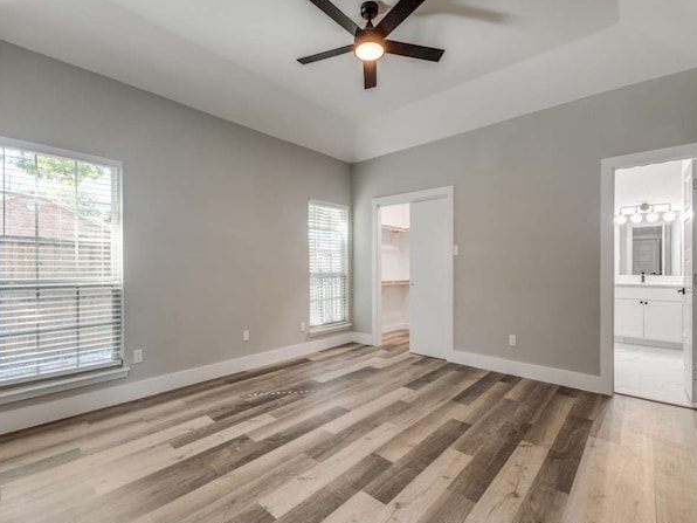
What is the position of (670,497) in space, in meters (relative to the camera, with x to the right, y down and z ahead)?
(1.69, 1.24, 1.67)

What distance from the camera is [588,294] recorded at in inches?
124

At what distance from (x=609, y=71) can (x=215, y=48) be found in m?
3.45

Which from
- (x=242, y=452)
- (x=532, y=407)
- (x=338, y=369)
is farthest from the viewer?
(x=338, y=369)

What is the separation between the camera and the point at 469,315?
156 inches

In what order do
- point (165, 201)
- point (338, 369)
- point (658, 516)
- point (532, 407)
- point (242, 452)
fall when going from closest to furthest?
point (658, 516), point (242, 452), point (532, 407), point (165, 201), point (338, 369)

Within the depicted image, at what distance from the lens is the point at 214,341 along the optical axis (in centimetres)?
359

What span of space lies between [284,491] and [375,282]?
11.4ft

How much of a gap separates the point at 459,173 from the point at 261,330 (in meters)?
3.11

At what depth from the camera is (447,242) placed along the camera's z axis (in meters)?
4.19

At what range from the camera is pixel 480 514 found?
5.15 feet

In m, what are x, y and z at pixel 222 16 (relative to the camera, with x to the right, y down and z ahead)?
(-0.94, -1.82, 2.52)

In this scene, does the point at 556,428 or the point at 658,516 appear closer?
the point at 658,516

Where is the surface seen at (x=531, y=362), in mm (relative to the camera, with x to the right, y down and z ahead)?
(1964, 1083, 3477)

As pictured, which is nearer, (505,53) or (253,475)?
(253,475)

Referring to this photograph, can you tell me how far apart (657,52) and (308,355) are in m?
4.61

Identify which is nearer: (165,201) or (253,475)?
(253,475)

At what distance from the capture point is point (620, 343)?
4965 mm

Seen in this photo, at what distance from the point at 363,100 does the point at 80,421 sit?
13.2ft

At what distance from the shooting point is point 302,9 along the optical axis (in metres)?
2.45

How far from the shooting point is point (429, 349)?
4.36 metres

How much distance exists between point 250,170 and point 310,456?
3143mm

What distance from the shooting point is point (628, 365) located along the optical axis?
3.88 m
